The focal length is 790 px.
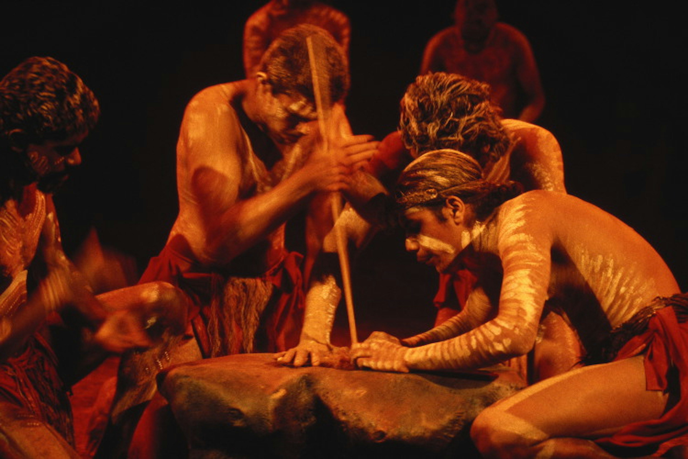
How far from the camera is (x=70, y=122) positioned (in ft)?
8.82

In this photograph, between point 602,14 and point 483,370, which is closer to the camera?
point 483,370

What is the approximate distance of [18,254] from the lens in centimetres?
277

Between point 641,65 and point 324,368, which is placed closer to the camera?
point 324,368

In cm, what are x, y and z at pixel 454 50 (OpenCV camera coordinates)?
(73, -117, 520)

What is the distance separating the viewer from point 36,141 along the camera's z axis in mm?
2660

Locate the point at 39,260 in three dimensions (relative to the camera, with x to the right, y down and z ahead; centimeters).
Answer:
(-115, 12, 298)

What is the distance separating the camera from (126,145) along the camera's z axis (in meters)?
5.82

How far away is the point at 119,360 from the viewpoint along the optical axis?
177 inches

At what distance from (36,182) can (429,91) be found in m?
1.63

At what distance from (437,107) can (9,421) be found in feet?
6.64

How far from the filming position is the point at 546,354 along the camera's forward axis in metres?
3.50

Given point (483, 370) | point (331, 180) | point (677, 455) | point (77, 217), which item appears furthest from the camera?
point (77, 217)

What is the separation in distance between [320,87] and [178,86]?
278 cm

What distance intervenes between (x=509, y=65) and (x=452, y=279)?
6.18 ft

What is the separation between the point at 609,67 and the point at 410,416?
4.34 meters

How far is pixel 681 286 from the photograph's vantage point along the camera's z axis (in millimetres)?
5938

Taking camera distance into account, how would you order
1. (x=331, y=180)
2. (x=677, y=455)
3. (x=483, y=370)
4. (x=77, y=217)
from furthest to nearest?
(x=77, y=217)
(x=331, y=180)
(x=483, y=370)
(x=677, y=455)

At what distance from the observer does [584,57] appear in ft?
20.0

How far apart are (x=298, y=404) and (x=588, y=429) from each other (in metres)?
0.91

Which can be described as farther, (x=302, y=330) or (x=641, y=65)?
(x=641, y=65)

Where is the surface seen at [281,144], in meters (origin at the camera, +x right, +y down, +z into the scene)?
(-0.29, -0.39, 3.69)

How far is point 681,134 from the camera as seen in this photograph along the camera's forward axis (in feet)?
19.4
